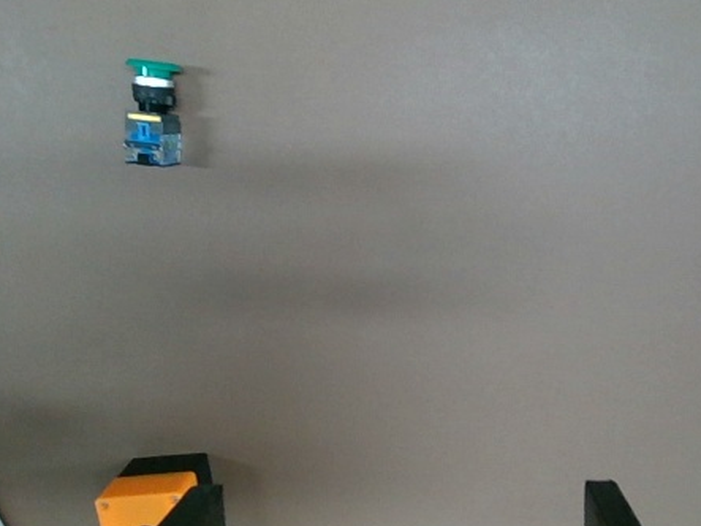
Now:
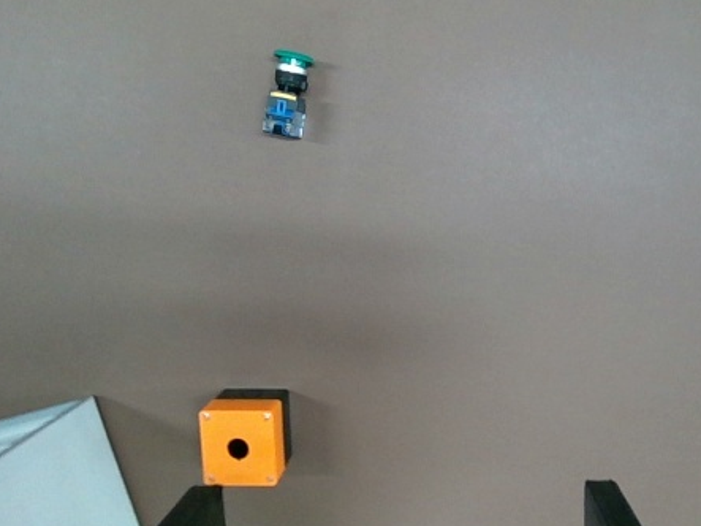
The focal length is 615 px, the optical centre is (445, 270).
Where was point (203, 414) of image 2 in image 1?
[101, 502]
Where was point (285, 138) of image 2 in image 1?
[156, 167]
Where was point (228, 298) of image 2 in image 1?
[120, 358]
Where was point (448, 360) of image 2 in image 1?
[386, 405]
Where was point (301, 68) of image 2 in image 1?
[164, 80]
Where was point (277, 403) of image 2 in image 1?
[190, 476]
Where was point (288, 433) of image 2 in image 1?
hidden
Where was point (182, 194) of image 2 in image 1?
[45, 241]
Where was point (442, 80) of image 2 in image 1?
[342, 77]
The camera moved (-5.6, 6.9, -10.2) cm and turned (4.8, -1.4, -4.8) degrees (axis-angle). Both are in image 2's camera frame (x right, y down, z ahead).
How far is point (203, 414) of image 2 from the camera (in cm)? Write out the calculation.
Same point in image 1: (101, 502)
Lens distortion: small
With the camera's turn undone = (101, 502) rotated by (-4.8, 1.4, 4.8) degrees = (89, 529)
Shift in y = 529 − 414 = 115 px
Pixels from centre = 529 − 270 = 259 px
Depth = (focal length × move down − pixels from centre × move ahead) ÷ shift = (615 × 6.9 − 259 × (-10.2)) ÷ 115 = (4243.5 − (-2641.8)) ÷ 115 = 6885.3 ÷ 115 = 59.9 cm
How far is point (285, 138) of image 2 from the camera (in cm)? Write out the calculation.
Same point in image 1: (156, 167)
Lens distortion: small
With the camera's turn undone = (156, 167) rotated by (-4.8, 1.4, 4.8) degrees = (185, 198)
Shift in x = 185 − 285 = -100 px
Pixels from centre = 185 − 445 = -260 px
Depth = (focal length × move right − pixels from centre × move ahead) ÷ shift = (615 × (-5.6) − (-260) × (-10.2)) ÷ (-100) = (-3444 − 2652) ÷ (-100) = -6096 ÷ (-100) = 61.0 cm
